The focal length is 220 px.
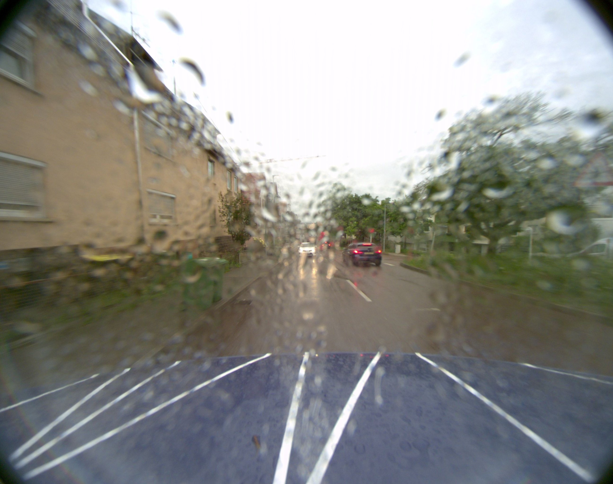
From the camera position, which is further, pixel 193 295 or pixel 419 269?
pixel 419 269

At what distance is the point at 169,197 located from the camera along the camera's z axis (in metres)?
9.45

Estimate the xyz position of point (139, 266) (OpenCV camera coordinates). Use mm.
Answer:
(-6064, 781, 7757)

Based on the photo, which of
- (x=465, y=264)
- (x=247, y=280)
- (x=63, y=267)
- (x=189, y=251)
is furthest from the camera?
(x=189, y=251)

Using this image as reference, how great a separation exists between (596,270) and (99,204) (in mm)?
12759

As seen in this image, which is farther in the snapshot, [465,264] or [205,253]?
[205,253]

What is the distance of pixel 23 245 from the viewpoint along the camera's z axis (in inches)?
180

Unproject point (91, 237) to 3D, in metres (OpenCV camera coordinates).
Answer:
(-6.06, -0.19, 6.05)

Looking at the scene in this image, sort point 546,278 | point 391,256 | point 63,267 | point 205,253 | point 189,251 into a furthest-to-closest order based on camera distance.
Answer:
point 391,256
point 205,253
point 189,251
point 546,278
point 63,267

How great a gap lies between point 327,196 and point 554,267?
4040 cm

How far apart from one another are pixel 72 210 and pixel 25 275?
3.26 metres

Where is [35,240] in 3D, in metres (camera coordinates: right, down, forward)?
(-6.06, -0.08, 4.79)

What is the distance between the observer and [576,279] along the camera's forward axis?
16.5 feet

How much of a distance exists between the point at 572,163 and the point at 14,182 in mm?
15294

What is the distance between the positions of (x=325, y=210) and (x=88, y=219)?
40.3 metres

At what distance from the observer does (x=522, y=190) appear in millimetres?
6127

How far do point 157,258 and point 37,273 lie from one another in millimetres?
4687

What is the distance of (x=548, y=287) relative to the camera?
5.33 m

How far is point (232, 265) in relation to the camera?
10774mm

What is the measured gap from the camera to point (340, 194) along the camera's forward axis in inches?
1883

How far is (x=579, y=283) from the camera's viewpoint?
495 cm

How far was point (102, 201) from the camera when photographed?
6.35 m

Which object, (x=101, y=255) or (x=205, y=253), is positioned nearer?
(x=101, y=255)
